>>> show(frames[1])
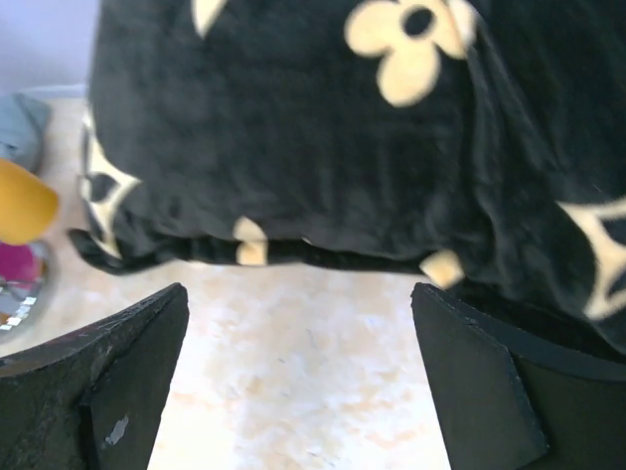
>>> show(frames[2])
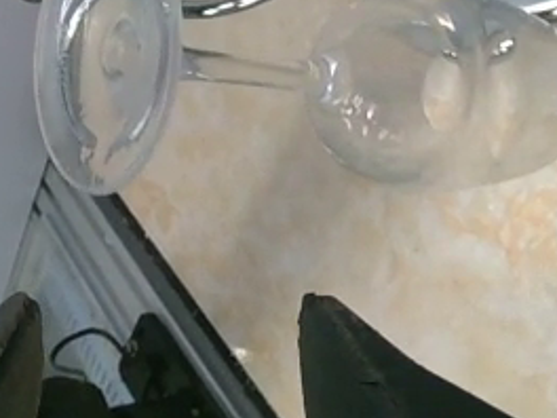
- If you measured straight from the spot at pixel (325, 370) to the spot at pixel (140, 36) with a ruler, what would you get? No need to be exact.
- That's roughly 4 inches.
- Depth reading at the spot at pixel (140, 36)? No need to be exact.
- About 7 inches from the camera.
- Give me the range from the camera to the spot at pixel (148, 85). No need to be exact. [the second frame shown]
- Approximately 7 inches.
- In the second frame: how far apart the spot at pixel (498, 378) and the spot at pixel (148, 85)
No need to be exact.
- My estimate is 12 inches.
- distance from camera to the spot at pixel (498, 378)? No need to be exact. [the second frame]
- Maybe 17 inches.
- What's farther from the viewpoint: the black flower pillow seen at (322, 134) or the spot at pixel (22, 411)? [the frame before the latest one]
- The black flower pillow seen at (322, 134) is more distant.
